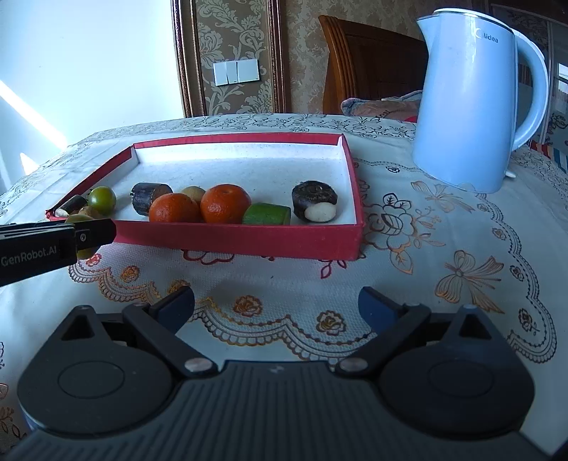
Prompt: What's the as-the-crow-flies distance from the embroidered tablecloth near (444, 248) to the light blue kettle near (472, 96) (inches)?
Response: 7.6

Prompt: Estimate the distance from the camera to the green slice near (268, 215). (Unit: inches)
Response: 7.3

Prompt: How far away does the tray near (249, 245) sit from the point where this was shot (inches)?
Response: 7.3

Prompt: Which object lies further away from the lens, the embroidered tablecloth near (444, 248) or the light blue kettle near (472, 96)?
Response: light blue kettle

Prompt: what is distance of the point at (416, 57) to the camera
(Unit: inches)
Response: 46.1

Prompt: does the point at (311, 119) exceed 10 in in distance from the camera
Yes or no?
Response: Yes

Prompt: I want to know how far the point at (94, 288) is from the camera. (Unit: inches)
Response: 6.8

